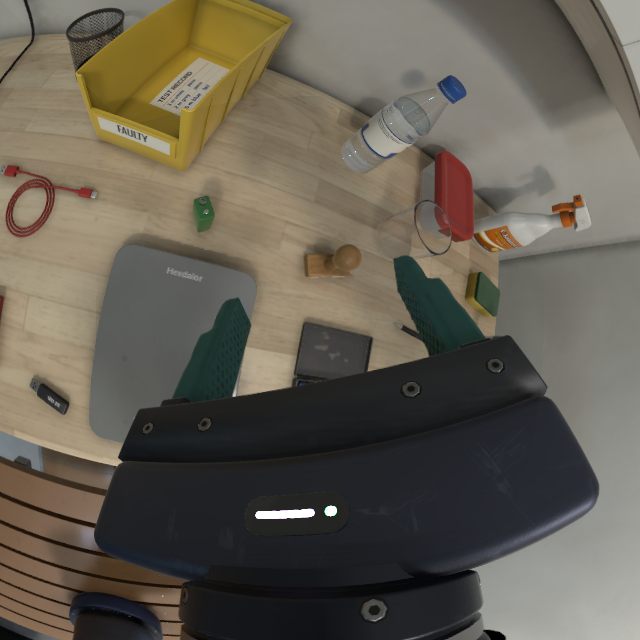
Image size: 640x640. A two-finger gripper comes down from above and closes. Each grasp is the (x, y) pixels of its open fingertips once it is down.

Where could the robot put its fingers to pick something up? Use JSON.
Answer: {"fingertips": [[469, 267], [470, 310]]}

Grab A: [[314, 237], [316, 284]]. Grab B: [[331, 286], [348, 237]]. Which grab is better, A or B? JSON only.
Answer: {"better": "B", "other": "misses"}

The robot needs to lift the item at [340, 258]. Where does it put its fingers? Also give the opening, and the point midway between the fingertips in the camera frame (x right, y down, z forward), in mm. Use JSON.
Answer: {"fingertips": [[339, 240], [342, 282]], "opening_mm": 52, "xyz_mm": [25, -71, 337]}

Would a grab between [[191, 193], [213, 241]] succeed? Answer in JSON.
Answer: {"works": true}

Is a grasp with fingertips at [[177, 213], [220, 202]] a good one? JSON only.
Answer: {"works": true}

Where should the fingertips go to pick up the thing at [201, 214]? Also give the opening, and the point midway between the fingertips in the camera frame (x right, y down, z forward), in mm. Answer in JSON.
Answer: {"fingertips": [[185, 222], [218, 212]], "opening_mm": 40, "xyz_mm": [-133, -116, 289]}

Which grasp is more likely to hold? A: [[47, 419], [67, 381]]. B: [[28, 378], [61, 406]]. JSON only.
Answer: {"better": "A", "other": "finger_hits_object"}

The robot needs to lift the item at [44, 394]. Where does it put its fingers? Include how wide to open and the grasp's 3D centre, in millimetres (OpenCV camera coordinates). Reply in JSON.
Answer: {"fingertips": [[46, 412], [55, 380]], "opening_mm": 44, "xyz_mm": [-309, 88, 215]}

